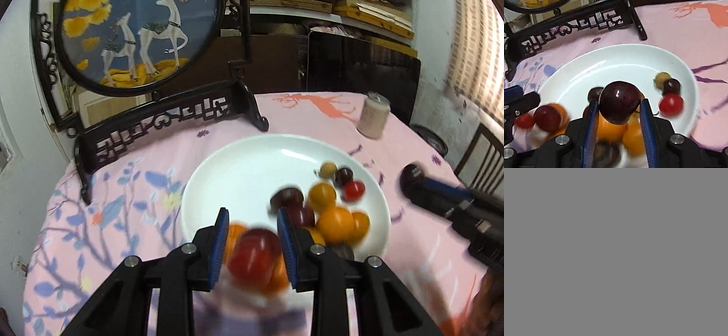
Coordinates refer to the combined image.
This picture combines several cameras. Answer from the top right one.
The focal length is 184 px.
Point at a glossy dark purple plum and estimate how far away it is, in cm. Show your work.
Location: (619, 105)
Edges: (603, 89), (633, 112)
Size in the image = √((633 − 603)² + (112 − 89)²) = 38 px
Real size ≈ 2.6 cm
Depth = focal length × real size / size in the image = 184 × 2.6 / 38 = 12.6 cm
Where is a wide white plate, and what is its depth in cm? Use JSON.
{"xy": [622, 60], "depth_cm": 34.4}
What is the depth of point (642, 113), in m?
0.109
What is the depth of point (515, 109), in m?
0.151
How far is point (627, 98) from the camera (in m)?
0.117
